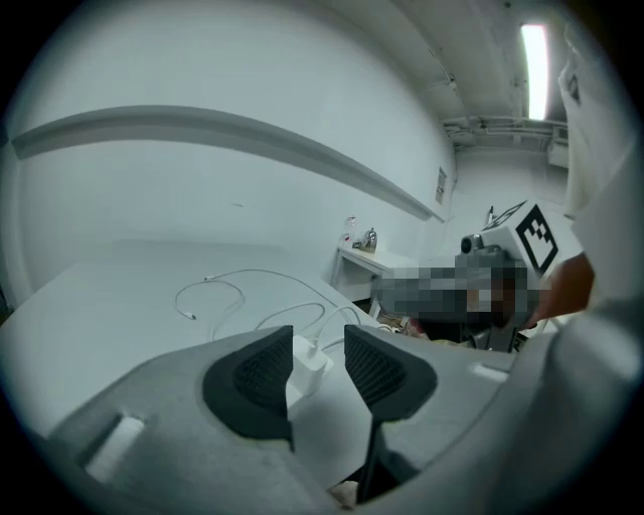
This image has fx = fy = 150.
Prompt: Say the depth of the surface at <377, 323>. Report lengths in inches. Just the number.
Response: 15.1

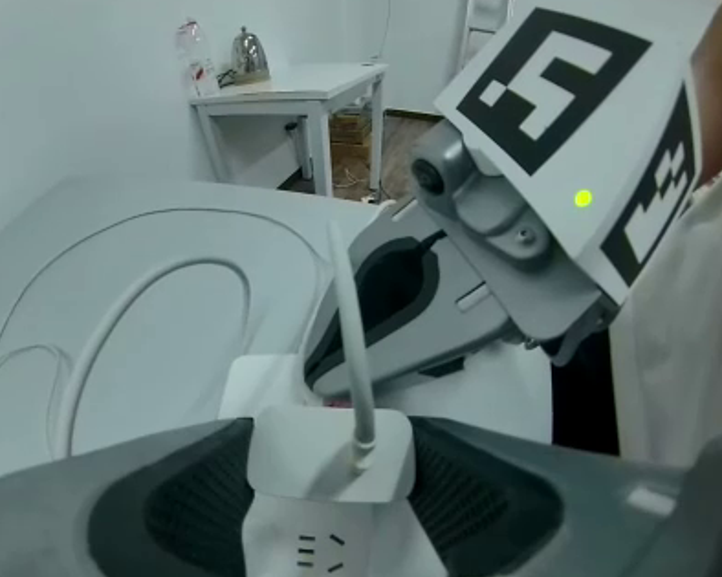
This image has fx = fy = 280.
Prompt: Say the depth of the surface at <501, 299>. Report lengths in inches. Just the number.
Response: 3.7

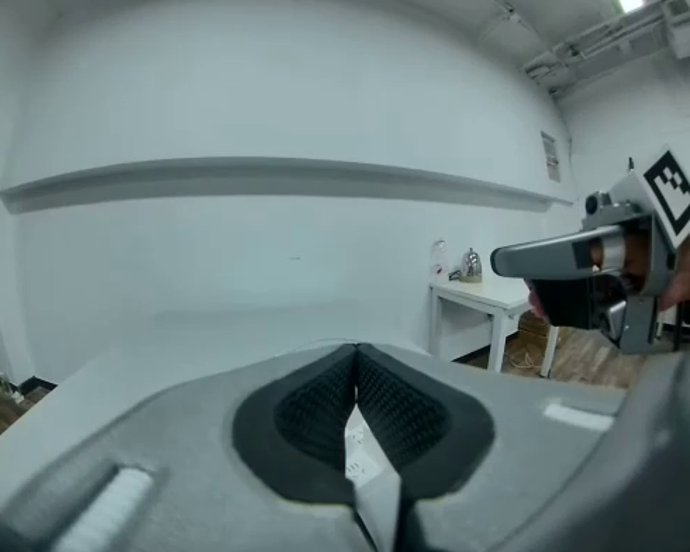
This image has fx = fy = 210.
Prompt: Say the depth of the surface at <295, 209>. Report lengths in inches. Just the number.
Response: 44.1

